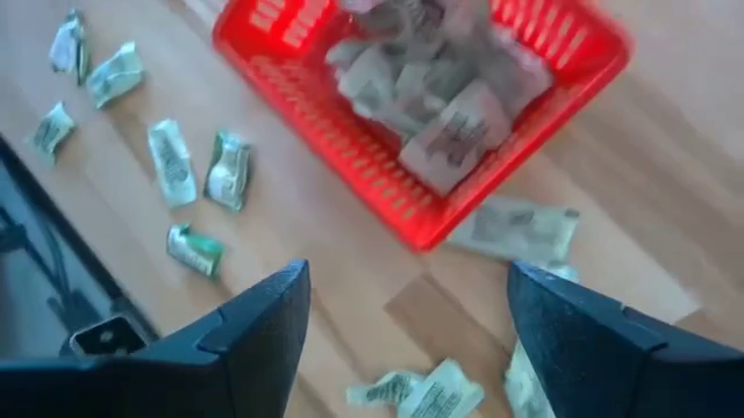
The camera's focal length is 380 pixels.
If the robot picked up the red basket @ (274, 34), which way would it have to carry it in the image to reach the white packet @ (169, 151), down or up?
down

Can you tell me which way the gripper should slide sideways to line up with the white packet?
left

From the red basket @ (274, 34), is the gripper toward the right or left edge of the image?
right

